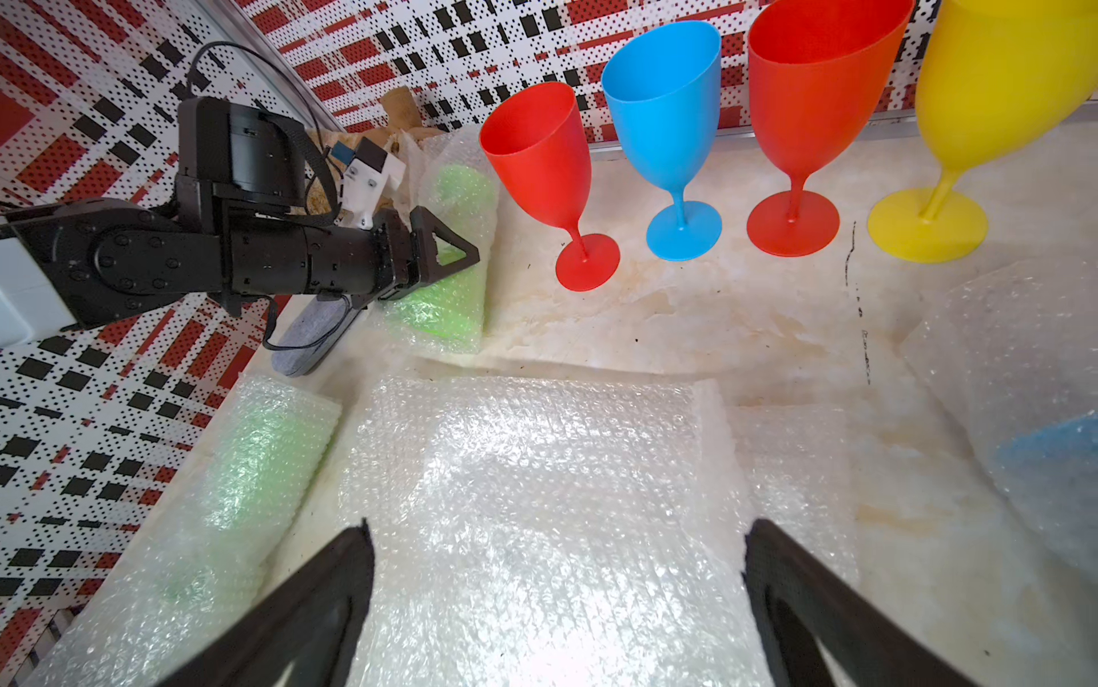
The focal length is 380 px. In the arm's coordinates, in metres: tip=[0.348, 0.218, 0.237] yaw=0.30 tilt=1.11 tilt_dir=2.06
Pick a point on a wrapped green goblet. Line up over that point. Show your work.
Wrapped green goblet: at (442, 312)
Spot straight below the gripper: (668, 604)
Offset right in the picture ≈ -0.177 m
Offset up in the picture ≈ 0.232 m
Picture right, in the arm's axes = (cos(yaw), sin(yaw)) = (cos(0.30), sin(0.30)) = (0.955, 0.296)
Picture up, in the arm's axes = (-sin(yaw), cos(yaw)) = (-0.296, 0.955)
Move = offset right × picture right + offset up × picture up = -0.177 × (0.955, 0.296) + 0.232 × (-0.296, 0.955) = (-0.238, 0.169) m
Target = tip + move = (0.348, 0.218) + (-0.238, 0.169) = (0.110, 0.387) m
Distance to move = √((-0.238)² + 0.169²) = 0.292 m
Lined up to begin with (within 0.02 m)? 0.292 ≥ 0.02, so no
